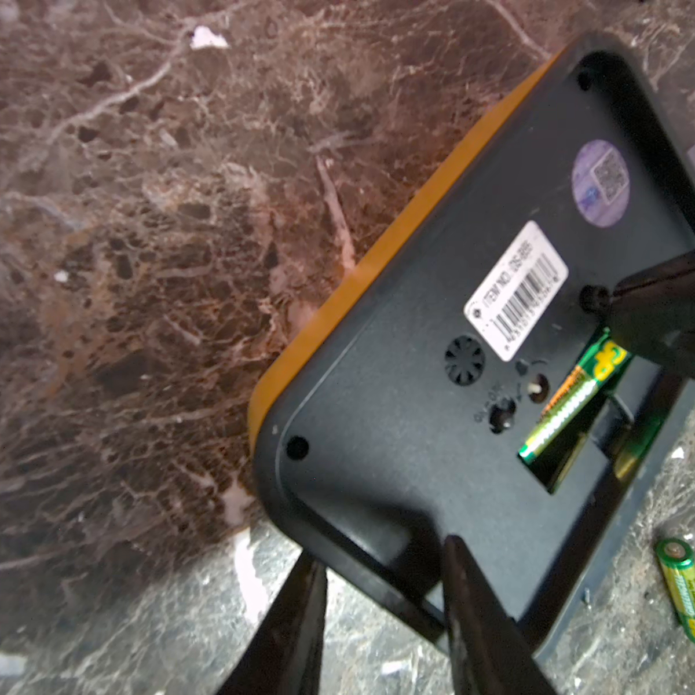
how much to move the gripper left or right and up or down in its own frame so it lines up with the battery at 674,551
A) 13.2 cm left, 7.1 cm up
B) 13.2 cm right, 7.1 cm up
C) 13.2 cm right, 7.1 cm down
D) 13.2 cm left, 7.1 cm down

C) 13.2 cm right, 7.1 cm down

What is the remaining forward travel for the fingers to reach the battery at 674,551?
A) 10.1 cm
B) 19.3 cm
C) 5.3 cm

C) 5.3 cm

